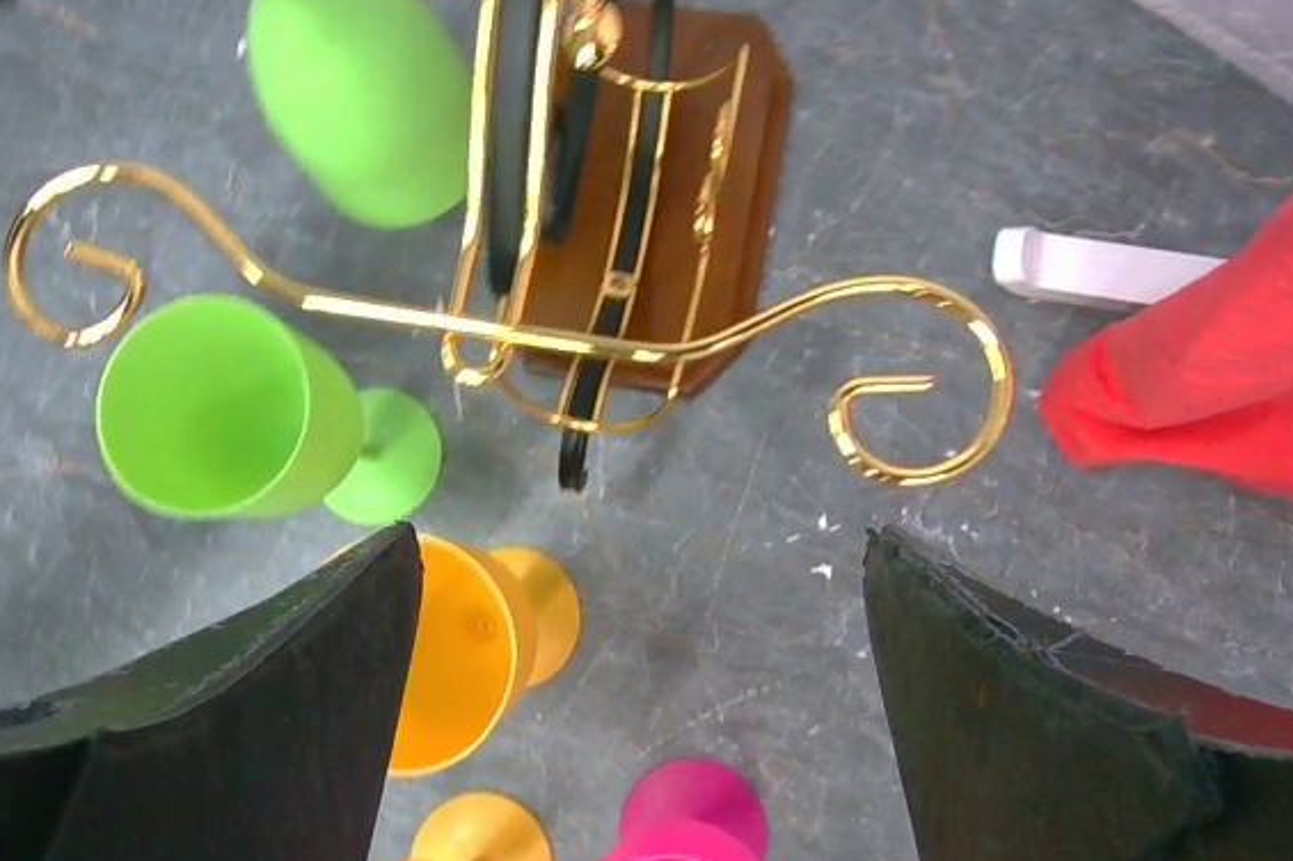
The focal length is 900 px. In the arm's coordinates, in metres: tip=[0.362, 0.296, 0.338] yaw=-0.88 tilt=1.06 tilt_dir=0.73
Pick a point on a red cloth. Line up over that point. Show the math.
Red cloth: at (1248, 376)
Spot straight below the gripper: (689, 588)
Error right in the picture ≈ 0.195 m
Error up in the picture ≈ 0.067 m
Picture right, in the arm's axes = (cos(yaw), sin(yaw)) = (cos(-0.88), sin(-0.88)) = (0.637, -0.771)
Picture up, in the arm's axes = (-sin(yaw), cos(yaw)) = (0.771, 0.637)
Move = error right * picture right + error up * picture up = 0.195 * (0.637, -0.771) + 0.067 * (0.771, 0.637) = (0.176, -0.108) m
New position = tip + move = (0.362, 0.296) + (0.176, -0.108) = (0.538, 0.188) m
Distance to move = sqrt(0.176^2 + (-0.108)^2) = 0.206 m
Lined up before moving (within 0.02 m)? 0.206 >= 0.02, so no
